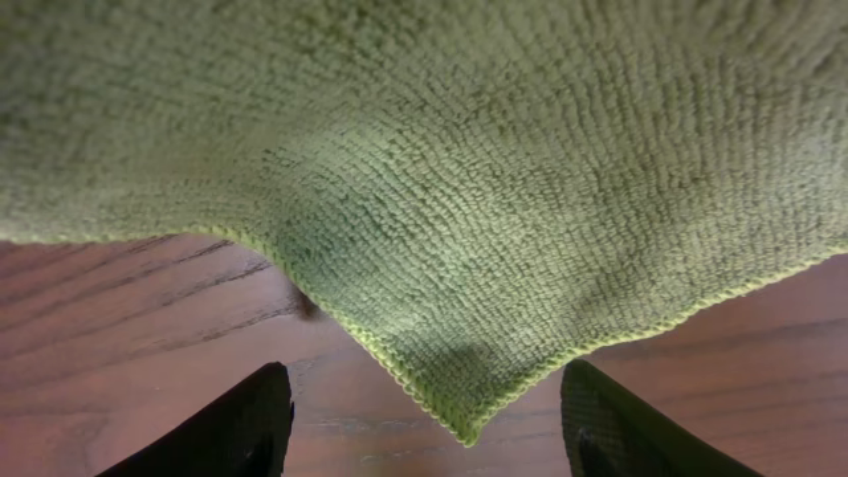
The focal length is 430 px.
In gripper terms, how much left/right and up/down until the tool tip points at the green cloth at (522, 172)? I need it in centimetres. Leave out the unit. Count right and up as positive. 1.7, 5.1
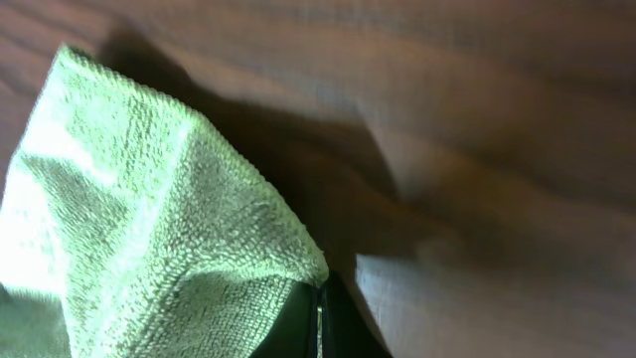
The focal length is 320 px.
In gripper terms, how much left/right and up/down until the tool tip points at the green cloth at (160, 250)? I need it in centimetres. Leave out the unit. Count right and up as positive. -5.4, 0.1
